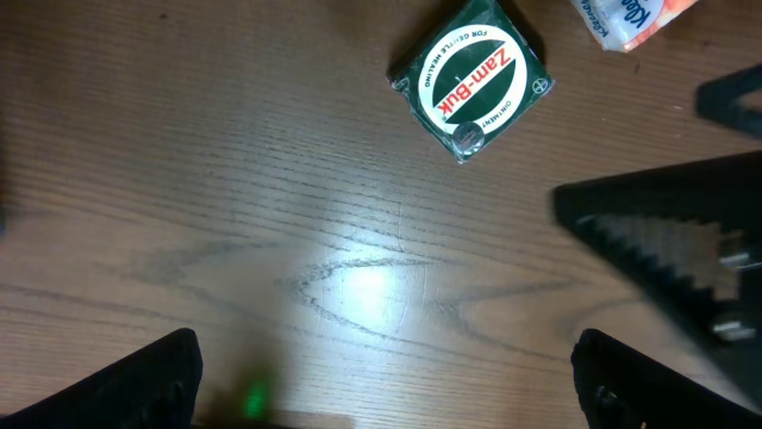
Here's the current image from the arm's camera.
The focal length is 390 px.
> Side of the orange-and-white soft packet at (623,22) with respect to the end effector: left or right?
I'd say right.
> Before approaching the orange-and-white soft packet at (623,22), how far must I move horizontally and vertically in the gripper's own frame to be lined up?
It's 116 mm to the right and 75 mm up.
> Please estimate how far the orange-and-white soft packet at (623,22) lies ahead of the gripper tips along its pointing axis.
137 mm ahead.
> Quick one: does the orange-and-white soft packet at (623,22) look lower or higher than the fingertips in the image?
In the image, the orange-and-white soft packet at (623,22) appears higher than the fingertips.
